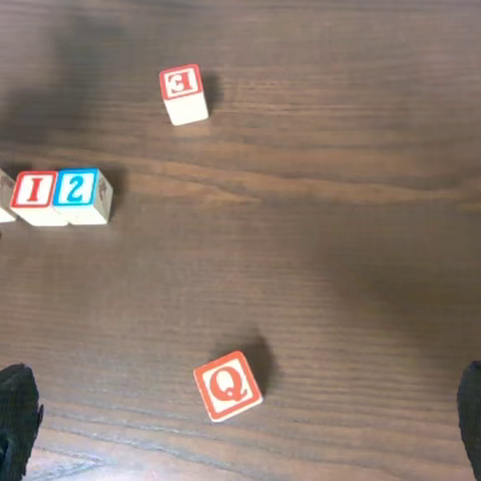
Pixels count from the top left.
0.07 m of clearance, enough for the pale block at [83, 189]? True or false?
true
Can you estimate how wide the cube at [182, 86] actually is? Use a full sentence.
For the cube at [182, 86], the width is 0.031 m.
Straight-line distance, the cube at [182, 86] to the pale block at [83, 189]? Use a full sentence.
Going straight from the cube at [182, 86] to the pale block at [83, 189] covers 0.106 m.
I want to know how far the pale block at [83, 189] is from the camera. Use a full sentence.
The camera depth at the pale block at [83, 189] is 0.298 m.
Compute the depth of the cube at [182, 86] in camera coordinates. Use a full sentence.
From the lens, the cube at [182, 86] is about 0.325 m away.
